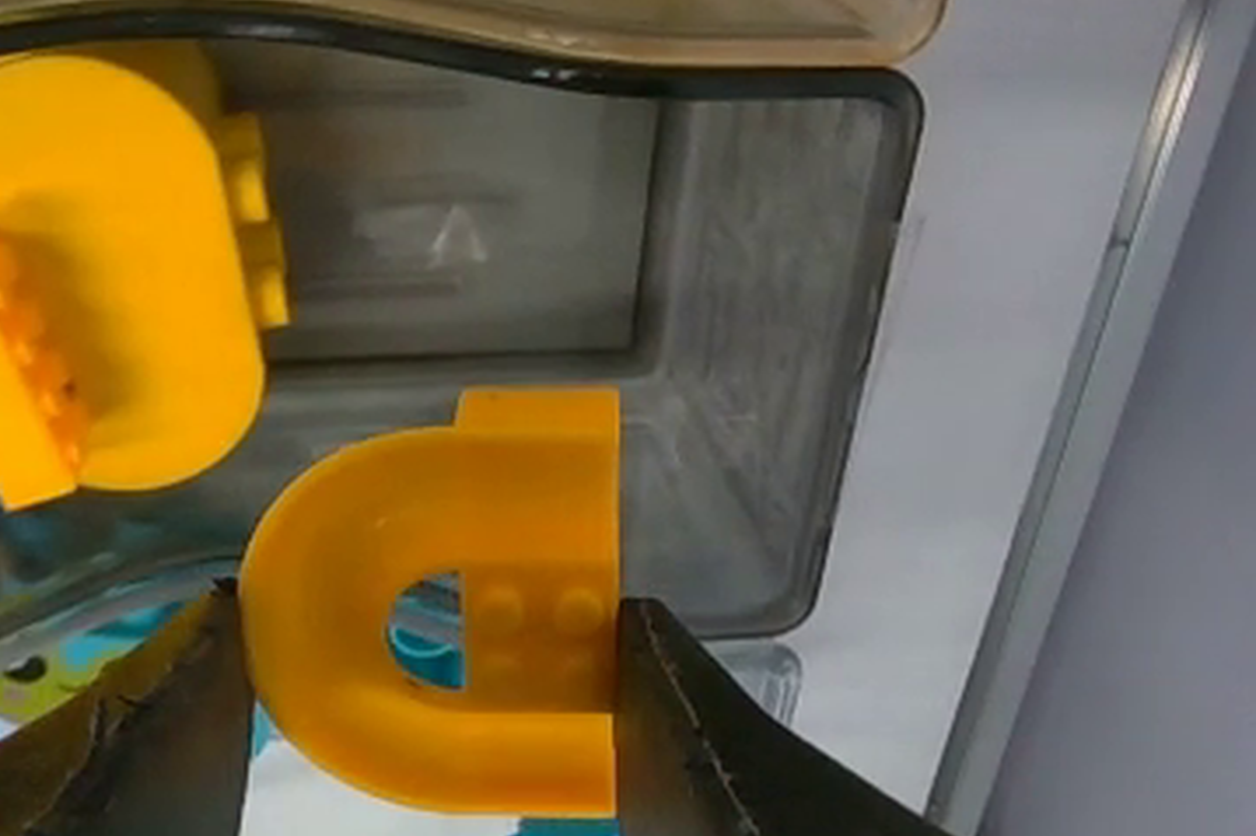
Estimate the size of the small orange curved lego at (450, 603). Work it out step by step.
True size ≈ 3.7 cm
Endpoints: (243, 603), (614, 603)
Apparent size = 614 - 243 = 371 px
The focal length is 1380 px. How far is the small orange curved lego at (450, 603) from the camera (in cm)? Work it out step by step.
Distance from the camera = focal length * true size / apparent size = 1380 * 3.7 / 371 = 13.8 cm
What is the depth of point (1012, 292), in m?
0.25
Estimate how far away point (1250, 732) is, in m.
0.27
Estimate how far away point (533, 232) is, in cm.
22.3
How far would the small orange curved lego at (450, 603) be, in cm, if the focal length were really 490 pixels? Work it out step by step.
Distance from the camera = focal length * true size / apparent size = 490 * 3.7 / 371 = 4.9 cm
